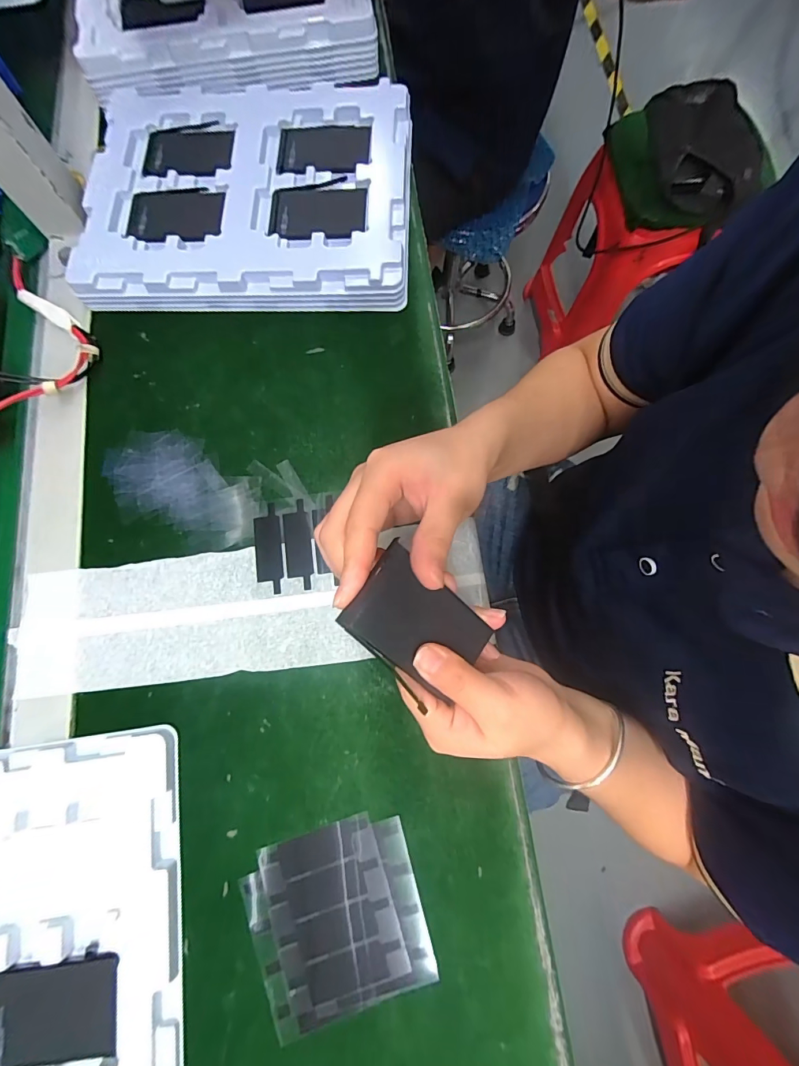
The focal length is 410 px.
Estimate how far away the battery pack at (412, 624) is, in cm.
21.4
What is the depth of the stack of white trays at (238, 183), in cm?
36.3
